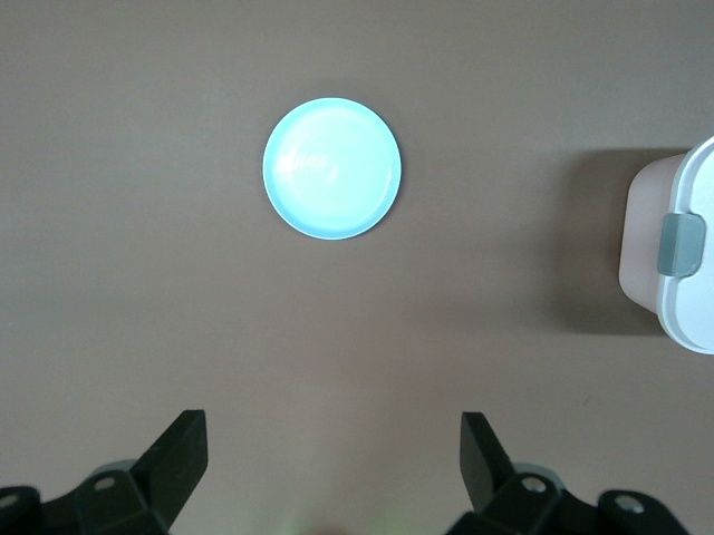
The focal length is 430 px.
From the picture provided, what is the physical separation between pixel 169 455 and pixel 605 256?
62.4 centimetres

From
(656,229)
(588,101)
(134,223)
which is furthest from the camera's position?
(134,223)

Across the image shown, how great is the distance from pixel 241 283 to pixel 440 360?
312 millimetres

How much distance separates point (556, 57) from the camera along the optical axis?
0.555 meters

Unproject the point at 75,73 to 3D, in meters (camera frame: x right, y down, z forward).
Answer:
(-0.390, -0.273, 0.586)

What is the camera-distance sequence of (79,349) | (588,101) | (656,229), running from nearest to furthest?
(656,229) < (588,101) < (79,349)

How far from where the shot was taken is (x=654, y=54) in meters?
0.549

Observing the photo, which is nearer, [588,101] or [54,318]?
[588,101]

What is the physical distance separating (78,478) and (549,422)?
75.7 cm

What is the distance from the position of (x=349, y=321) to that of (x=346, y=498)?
0.295m

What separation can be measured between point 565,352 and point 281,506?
505mm

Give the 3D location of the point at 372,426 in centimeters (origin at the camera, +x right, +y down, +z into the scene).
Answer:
(1.8, 23.7, 66.2)

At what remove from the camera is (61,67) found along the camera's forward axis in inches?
23.04

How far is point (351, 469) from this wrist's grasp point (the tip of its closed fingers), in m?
0.570

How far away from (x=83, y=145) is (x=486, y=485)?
68.7 centimetres

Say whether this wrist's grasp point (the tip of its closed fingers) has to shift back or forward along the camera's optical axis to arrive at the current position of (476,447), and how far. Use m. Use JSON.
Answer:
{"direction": "back", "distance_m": 0.037}

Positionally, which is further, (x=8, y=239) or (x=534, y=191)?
(x=8, y=239)

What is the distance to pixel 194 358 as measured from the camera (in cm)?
65.4

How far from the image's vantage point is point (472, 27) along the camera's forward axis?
553mm

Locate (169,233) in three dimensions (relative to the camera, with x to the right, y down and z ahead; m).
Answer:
(-0.276, -0.056, 0.621)

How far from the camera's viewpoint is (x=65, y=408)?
68.0 cm

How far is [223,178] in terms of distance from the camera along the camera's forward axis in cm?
60.3

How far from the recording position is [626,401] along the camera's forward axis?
0.636m

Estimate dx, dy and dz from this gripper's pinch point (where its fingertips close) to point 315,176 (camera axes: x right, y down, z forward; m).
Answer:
(-0.051, -0.193, 0.427)

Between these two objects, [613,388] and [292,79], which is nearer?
[292,79]

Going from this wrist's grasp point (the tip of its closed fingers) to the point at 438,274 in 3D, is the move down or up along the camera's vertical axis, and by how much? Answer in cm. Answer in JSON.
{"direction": "up", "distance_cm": 5.9}

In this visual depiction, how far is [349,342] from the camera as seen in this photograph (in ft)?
2.096
